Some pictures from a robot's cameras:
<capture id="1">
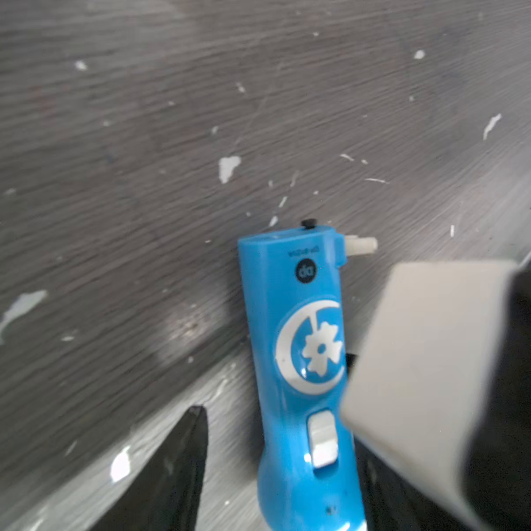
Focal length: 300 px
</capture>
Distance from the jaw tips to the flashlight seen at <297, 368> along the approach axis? ~0.007m
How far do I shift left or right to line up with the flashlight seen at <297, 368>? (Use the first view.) Right: 0.007m
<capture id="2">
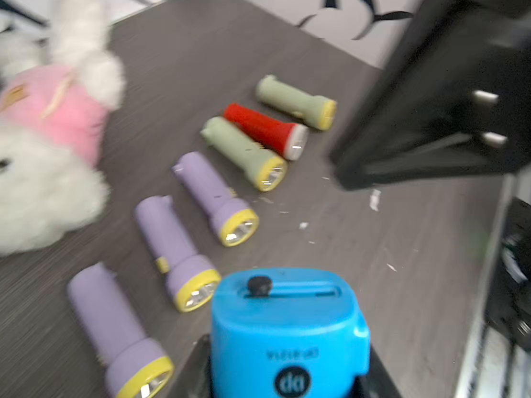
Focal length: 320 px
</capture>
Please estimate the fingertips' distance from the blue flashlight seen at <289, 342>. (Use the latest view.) ~0.034m
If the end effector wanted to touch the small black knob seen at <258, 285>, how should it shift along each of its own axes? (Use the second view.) Left: 0.005m; up: 0.028m; back: 0.003m
